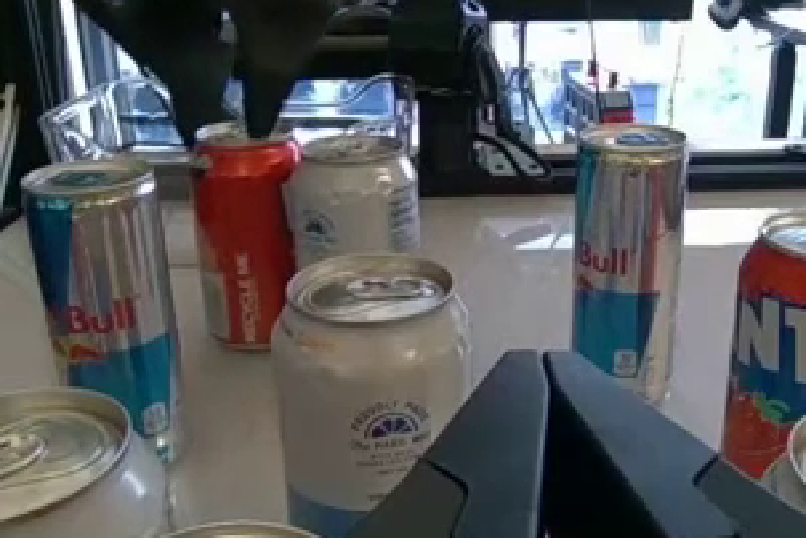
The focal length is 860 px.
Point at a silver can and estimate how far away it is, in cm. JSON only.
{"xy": [17, 486], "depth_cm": 18.5}
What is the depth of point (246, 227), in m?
0.460
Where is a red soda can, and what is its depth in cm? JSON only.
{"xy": [243, 169], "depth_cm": 44.9}
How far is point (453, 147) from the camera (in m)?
0.748
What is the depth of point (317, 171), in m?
0.418
